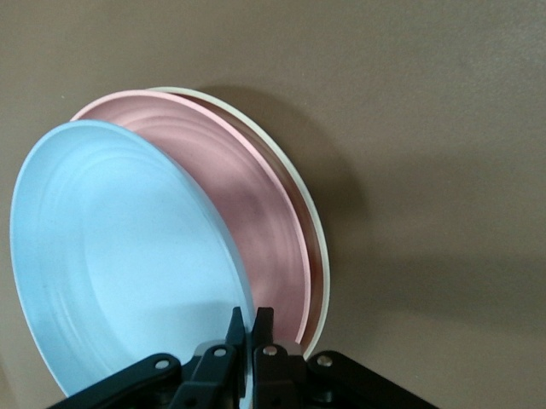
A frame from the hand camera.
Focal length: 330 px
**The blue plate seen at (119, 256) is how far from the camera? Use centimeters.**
about 22.8 centimetres

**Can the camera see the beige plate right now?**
yes

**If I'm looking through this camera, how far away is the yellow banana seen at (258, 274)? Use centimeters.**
can't see any yellow banana

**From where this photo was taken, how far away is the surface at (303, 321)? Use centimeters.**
about 18.7 centimetres

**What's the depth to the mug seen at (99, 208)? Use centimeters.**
not in view

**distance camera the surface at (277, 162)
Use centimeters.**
about 18.8 centimetres

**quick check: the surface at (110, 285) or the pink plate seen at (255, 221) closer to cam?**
the pink plate seen at (255, 221)

